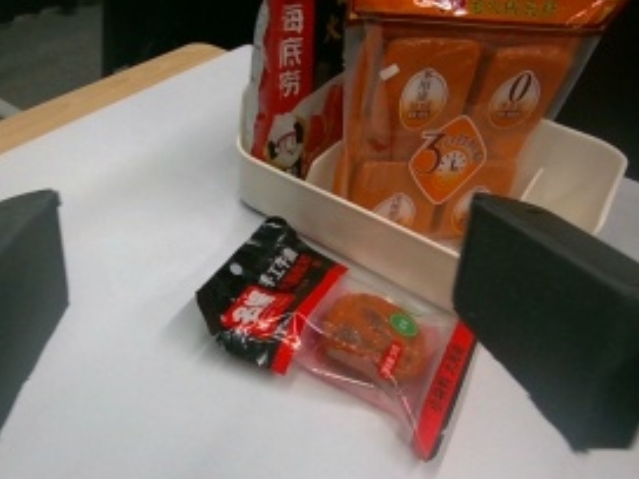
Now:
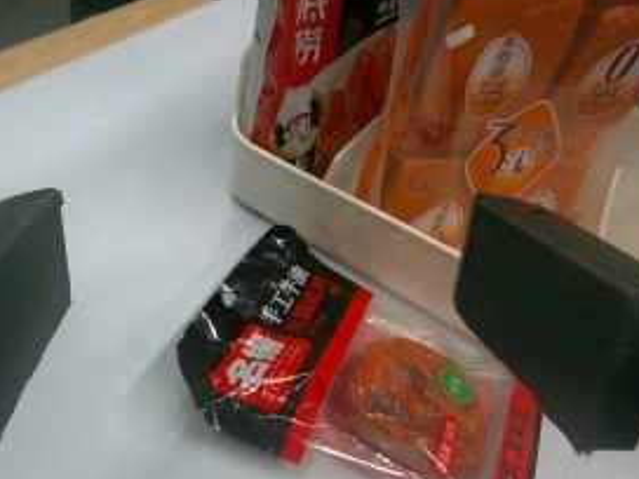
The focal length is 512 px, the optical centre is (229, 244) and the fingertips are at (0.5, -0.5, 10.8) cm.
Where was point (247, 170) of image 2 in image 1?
[250, 178]
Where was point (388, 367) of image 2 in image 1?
[352, 311]
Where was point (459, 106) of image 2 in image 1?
[396, 121]
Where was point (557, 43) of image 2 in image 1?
[465, 74]
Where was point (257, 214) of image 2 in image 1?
[256, 212]
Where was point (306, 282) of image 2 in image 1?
[295, 260]
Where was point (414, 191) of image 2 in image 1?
[373, 186]
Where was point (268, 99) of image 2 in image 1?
[262, 123]
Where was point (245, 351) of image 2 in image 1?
[246, 302]
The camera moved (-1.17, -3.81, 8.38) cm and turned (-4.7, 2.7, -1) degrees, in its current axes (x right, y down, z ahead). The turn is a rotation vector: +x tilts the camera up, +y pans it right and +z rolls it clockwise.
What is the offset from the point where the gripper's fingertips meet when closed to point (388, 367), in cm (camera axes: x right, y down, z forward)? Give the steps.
Same point in image 1: (352, 311)
Lens distortion: small
Corrected for the turn = (352, 311) rotated by (4.7, -2.7, 1) degrees = (325, 270)
Disparity in y = 270 - 367 = -97 px
Pixels from centre = 270 - 244 = 26 px
Depth = (focal length * move down - pixels from centre * move ahead) / disparity = (512 * (-3.81) - 26 * 8.38) / (-97) = (-1950.72 - 217.88) / (-97) = -2168.6 / (-97) = 22.4 cm
Right of the camera = (x - centre x) * depth / focal length = (388 - 229) * 22.4 / 512 = 7.0 cm
Down from the camera = (y - centre y) * depth / focal length = (367 - 244) * 22.4 / 512 = 5.4 cm
Offset = (right, down, depth) - fingertips = (7.0, 5.4, 22.4) - (0.5, -0.5, 10.8) = (6.5, 5.9, 11.6) cm
Would closing now pinch that exact spot? no
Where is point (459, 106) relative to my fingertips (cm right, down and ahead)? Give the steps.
Same point in image 1: (396, 121)
Lens distortion: small
Corrected for the turn = (396, 121) rotated by (4.7, -2.7, 1) degrees = (376, 80)
Disparity in x = 376 - 459 = -83 px
Pixels from centre = 376 - 229 = 147 px
Depth = (focal length * move right - pixels from centre * move ahead) / disparity = (512 * (-1.17) - 147 * 8.38) / (-83) = (-599.04 - 1231.86) / (-83) = -1830.9 / (-83) = 22.1 cm
Right of the camera = (x - centre x) * depth / focal length = (459 - 229) * 22.1 / 512 = 9.9 cm
Down from the camera = (y - centre y) * depth / focal length = (106 - 244) * 22.1 / 512 = -6.0 cm
Offset = (right, down, depth) - fingertips = (9.9, -6.0, 22.1) - (0.5, -0.5, 10.8) = (9.4, -5.5, 11.3) cm
Would closing now pinch that exact spot? no
